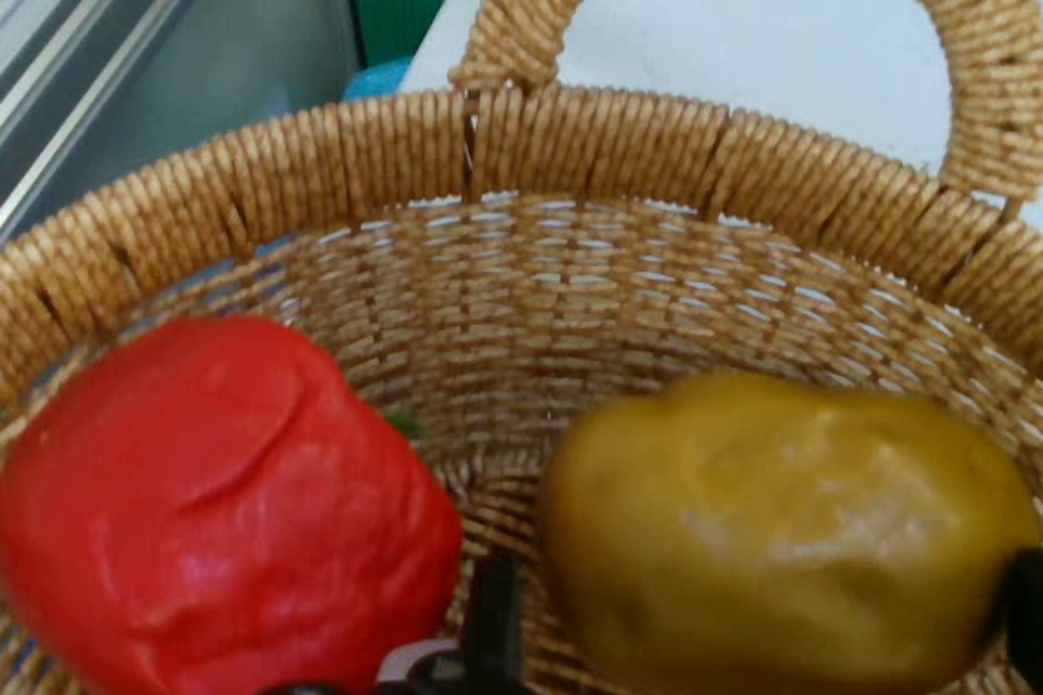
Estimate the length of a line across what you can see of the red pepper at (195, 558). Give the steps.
Physical span ≈ 6.0 cm
Endpoints: (72, 670), (365, 404)
Apparent span = √((365 − 72)² + (670 − 404)²) = 396 px
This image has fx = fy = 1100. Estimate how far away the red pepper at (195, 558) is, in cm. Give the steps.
Depth = focal length × physical span ÷ apparent span = 1100 × 6.0 ÷ 396 = 16.7 cm
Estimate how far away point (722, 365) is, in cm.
24.7
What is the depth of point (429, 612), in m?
0.187
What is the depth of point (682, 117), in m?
0.210
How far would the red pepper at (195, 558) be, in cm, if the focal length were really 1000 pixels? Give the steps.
Depth = focal length × physical span ÷ apparent span = 1000 × 6.0 ÷ 396 = 15.2 cm
